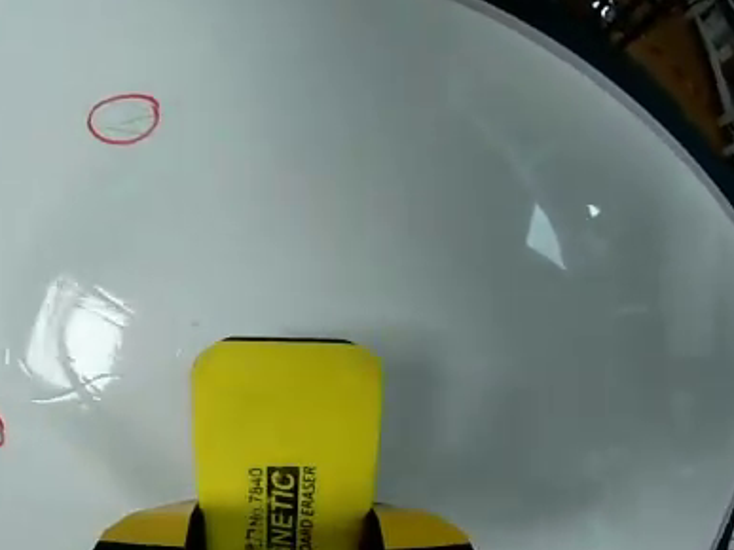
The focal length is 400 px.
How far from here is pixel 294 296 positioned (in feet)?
0.482

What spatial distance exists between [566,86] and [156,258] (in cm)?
23.0

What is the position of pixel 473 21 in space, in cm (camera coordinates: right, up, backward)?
(6.6, 14.3, -18.8)

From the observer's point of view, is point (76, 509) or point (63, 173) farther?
point (63, 173)

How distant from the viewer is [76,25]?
15.1 cm

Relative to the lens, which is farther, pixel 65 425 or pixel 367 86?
pixel 367 86

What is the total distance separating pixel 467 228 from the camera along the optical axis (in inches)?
6.46

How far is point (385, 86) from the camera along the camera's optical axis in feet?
0.555

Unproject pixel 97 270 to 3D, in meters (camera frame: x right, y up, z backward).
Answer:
(-0.107, 0.005, -0.134)

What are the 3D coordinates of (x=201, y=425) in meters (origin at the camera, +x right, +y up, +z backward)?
(-0.039, -0.036, -0.085)

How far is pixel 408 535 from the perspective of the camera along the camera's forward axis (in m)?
0.077

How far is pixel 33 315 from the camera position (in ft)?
0.411

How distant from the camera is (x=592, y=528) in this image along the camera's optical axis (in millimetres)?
157

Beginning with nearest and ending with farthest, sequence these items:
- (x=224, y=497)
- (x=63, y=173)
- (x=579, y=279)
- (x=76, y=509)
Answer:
(x=224, y=497), (x=76, y=509), (x=63, y=173), (x=579, y=279)

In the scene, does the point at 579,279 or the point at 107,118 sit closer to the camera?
the point at 107,118

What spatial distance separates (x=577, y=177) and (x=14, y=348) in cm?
27.8

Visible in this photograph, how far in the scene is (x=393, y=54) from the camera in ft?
0.569

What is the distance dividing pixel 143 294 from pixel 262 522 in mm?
99

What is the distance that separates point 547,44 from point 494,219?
13.4 centimetres

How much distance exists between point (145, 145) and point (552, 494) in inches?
9.53

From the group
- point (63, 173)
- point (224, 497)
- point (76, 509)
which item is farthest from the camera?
point (63, 173)

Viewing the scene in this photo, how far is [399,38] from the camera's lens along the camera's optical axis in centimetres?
17.6

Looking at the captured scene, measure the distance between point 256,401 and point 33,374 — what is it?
0.118 m
